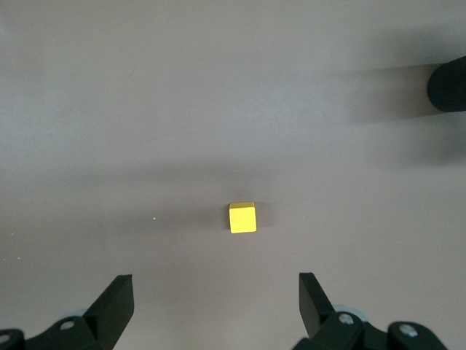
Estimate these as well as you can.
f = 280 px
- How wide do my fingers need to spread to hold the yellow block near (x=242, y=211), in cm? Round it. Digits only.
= 5
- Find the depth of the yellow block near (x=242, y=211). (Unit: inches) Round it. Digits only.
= 21
